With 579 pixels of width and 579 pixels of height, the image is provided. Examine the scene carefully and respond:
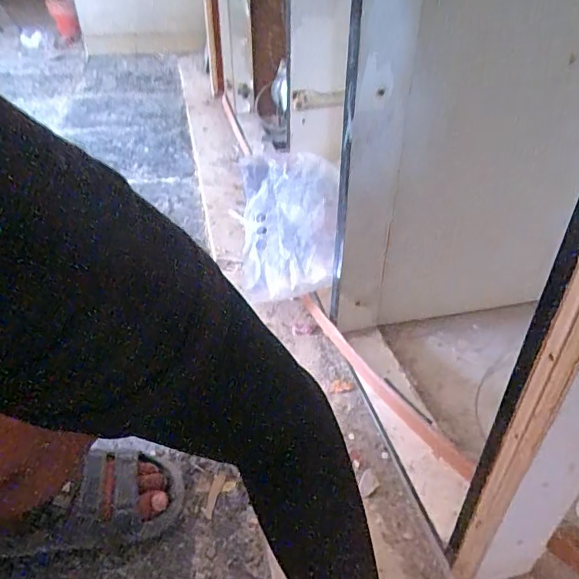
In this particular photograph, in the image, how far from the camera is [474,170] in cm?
59.7

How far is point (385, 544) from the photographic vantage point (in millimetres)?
559

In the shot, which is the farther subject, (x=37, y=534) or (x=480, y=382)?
(x=480, y=382)

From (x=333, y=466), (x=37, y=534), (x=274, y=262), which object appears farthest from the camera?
(x=274, y=262)

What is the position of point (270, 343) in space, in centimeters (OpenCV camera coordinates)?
(-1.2, 3.6, 31.2)

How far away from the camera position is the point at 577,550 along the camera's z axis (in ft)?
1.706

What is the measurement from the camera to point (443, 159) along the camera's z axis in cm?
60.9

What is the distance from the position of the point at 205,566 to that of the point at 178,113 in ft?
5.731

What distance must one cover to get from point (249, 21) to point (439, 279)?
93.1 centimetres

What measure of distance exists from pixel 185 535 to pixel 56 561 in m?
0.142

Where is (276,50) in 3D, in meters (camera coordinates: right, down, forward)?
(-0.036, -0.634, 1.255)

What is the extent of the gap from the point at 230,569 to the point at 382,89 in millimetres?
570

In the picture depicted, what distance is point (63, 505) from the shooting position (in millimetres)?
555

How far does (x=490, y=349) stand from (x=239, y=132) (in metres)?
1.124

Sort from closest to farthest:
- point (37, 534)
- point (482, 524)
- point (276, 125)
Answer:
point (482, 524) → point (37, 534) → point (276, 125)

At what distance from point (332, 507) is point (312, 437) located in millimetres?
60

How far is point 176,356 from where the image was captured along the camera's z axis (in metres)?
0.349

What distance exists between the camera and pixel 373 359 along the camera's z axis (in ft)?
2.398

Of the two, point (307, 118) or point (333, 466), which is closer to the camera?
point (333, 466)

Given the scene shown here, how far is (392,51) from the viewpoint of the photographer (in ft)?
1.431

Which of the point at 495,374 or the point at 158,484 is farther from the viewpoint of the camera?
the point at 495,374

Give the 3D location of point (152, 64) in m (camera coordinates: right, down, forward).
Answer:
(-0.667, -1.099, 2.310)

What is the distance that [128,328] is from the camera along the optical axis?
13.88 inches
